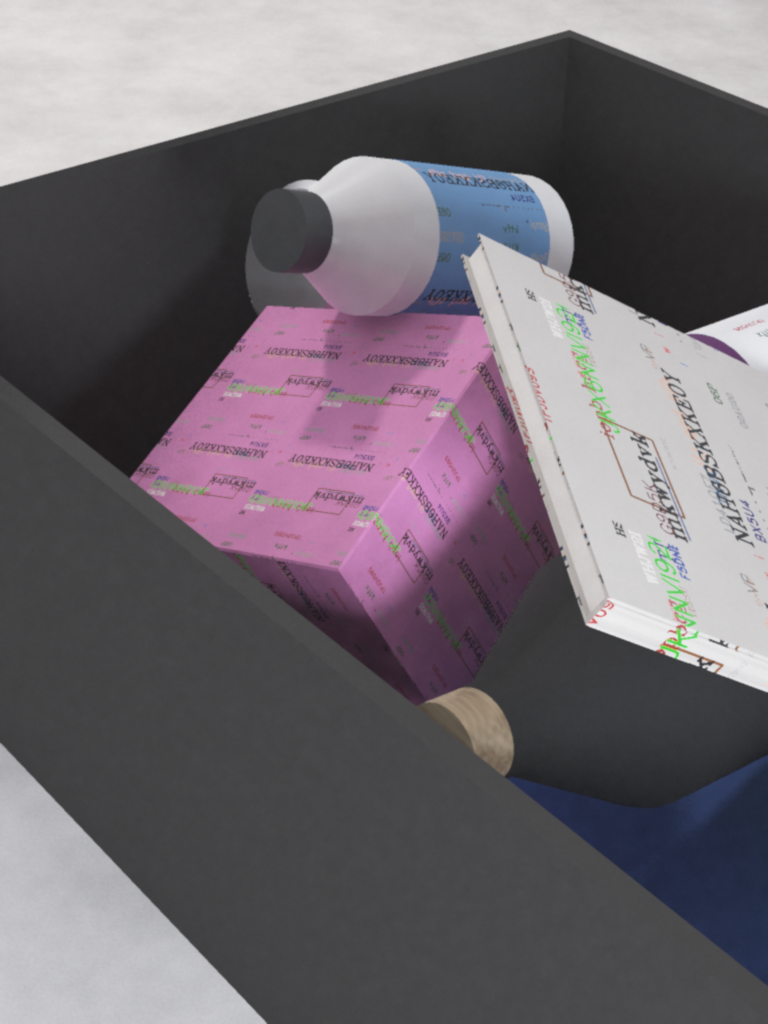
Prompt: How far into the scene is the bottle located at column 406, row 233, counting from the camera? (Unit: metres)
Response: 0.654 m.

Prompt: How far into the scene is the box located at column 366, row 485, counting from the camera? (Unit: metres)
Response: 0.618 m.

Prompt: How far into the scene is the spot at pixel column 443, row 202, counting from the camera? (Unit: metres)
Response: 0.668 m.

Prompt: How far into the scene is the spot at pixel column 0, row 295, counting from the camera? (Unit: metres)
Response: 0.731 m.

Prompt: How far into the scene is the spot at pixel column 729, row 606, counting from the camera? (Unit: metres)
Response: 0.466 m.

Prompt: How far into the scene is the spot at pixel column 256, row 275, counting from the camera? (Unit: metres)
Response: 0.753 m.

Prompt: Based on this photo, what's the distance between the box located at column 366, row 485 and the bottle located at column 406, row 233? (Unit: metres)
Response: 0.100 m.

